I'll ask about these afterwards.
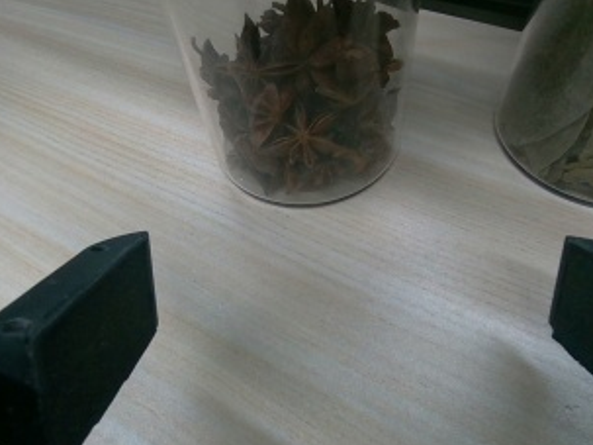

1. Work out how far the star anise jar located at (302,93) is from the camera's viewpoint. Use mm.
Approximately 104 mm.
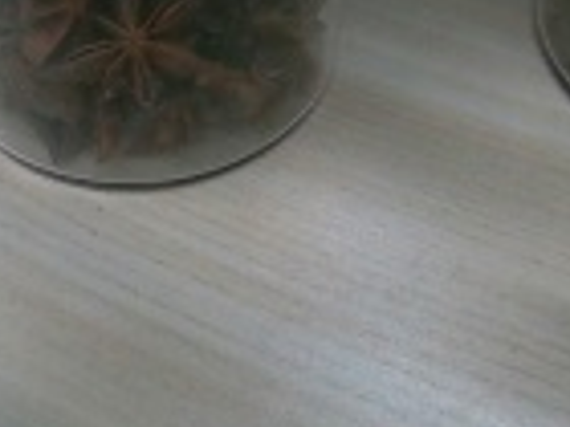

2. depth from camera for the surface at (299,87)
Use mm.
Approximately 134 mm.
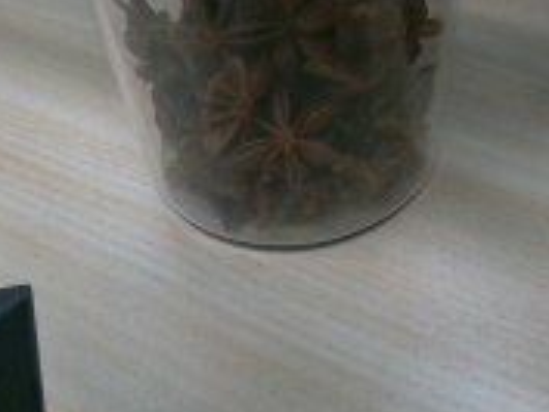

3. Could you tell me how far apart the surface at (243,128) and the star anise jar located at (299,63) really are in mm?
Approximately 16 mm.
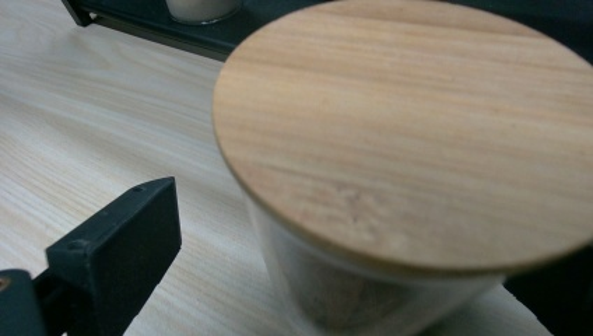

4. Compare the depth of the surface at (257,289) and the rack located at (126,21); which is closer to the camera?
The surface at (257,289).
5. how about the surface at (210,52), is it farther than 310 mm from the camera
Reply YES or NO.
NO.
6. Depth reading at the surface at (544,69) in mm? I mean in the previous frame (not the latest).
Approximately 164 mm.
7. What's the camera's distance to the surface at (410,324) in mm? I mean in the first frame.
Approximately 110 mm.
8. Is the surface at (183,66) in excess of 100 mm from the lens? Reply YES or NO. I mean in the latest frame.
YES.
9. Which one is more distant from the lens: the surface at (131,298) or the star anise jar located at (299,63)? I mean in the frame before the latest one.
The surface at (131,298).
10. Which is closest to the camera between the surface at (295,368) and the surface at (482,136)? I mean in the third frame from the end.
The surface at (295,368).
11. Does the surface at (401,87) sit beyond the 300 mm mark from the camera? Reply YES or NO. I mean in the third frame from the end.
NO.
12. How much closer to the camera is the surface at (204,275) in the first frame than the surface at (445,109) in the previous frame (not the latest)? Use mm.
33 mm.
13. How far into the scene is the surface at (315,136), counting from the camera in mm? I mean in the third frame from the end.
Approximately 140 mm.
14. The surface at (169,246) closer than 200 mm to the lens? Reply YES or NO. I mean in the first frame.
YES.
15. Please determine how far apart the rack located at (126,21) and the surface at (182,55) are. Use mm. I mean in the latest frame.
Approximately 54 mm.
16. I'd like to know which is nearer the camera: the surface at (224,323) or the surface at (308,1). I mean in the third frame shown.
The surface at (308,1).
